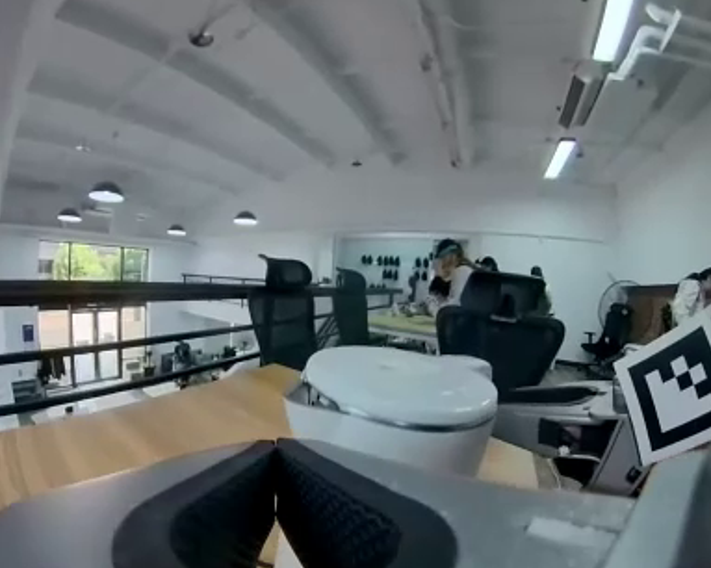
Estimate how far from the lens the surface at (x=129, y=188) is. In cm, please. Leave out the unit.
477.1
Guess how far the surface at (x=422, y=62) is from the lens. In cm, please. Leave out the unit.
265.1
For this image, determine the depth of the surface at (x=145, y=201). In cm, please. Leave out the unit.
514.8
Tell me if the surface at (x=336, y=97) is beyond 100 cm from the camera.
Yep.
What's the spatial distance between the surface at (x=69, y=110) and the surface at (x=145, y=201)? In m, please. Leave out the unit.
2.945
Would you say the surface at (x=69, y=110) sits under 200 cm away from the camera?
Nope.
